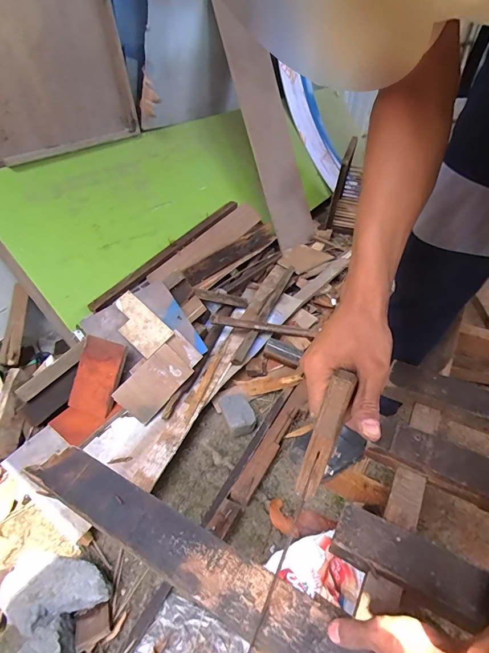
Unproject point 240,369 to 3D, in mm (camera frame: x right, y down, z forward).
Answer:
(-11, 128, 1034)

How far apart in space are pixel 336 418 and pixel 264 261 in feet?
3.861

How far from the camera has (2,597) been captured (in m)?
0.605

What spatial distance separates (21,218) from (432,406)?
1.053 m

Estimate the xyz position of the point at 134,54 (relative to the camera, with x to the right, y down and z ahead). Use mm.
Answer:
(-387, -952, 1207)

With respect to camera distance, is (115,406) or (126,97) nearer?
(115,406)

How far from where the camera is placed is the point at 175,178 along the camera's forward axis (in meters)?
1.317

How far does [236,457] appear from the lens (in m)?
0.865

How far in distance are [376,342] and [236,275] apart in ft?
3.470

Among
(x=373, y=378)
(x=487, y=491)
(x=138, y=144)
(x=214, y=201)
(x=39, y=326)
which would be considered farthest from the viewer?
(x=214, y=201)

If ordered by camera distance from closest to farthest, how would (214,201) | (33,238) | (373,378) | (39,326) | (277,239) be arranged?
(373,378) → (33,238) → (39,326) → (214,201) → (277,239)

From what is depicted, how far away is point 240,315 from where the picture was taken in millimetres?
1209

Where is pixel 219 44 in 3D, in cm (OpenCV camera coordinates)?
(-11.1, -123.6, 151.0)

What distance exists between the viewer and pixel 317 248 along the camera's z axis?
64.65 inches

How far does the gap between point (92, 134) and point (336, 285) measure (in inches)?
40.83

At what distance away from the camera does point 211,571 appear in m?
0.378

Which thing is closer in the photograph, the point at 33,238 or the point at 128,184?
the point at 33,238

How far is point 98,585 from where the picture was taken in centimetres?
61.2

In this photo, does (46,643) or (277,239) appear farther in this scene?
(277,239)

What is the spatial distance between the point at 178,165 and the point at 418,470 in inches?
50.49

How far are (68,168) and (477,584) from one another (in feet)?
4.106

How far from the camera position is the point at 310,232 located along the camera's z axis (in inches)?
72.38

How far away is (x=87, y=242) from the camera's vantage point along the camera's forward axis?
3.397 ft
